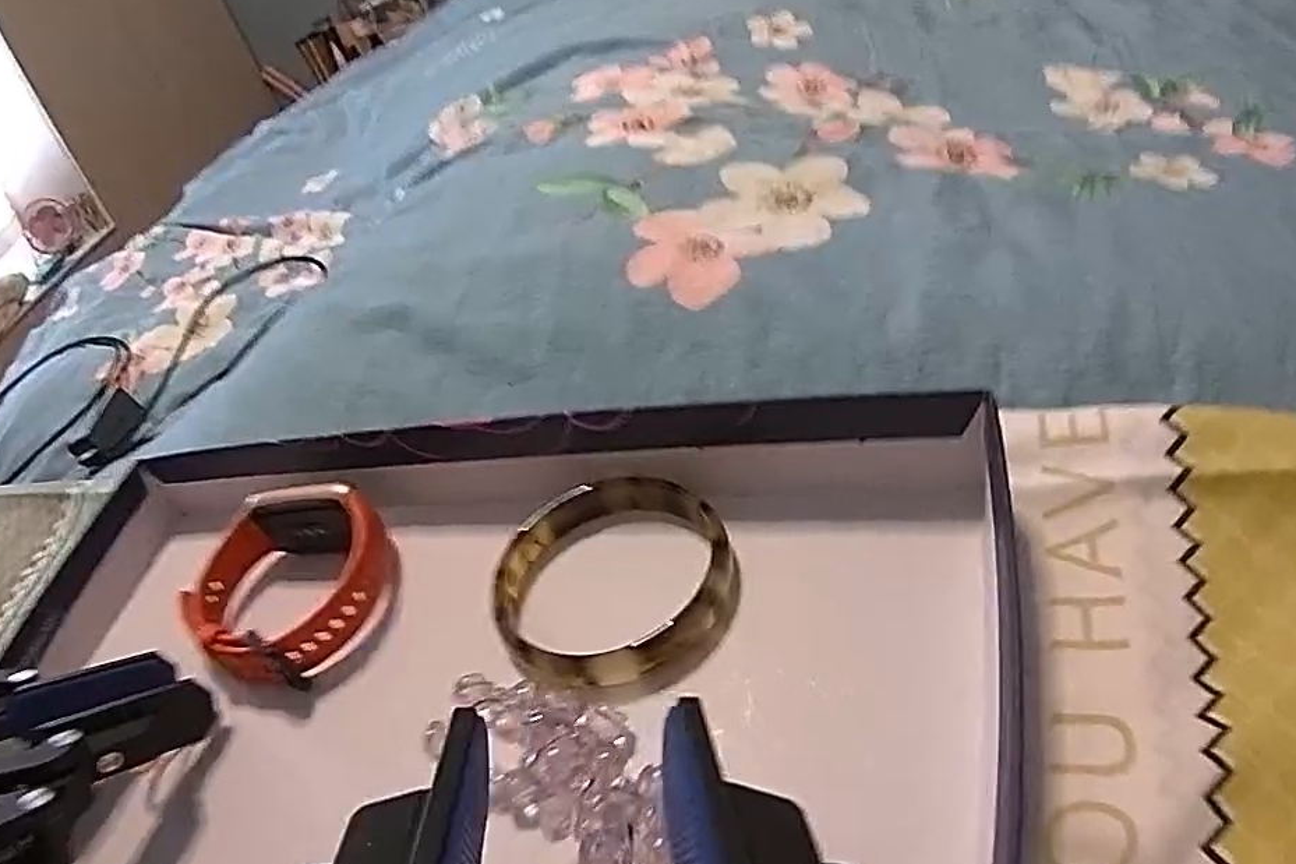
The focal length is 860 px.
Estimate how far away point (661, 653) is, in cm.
19.1
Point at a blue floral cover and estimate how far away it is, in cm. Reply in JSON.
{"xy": [907, 101], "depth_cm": 55.1}
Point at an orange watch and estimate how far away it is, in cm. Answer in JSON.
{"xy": [286, 522], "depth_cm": 25.9}
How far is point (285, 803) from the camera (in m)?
0.206
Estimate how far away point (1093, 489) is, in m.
0.179
